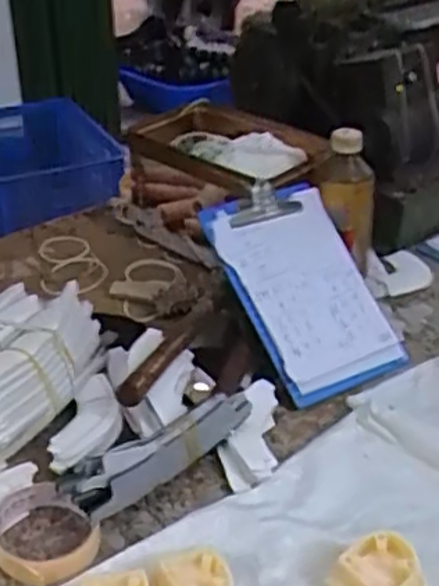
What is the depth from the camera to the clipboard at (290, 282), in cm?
84.2
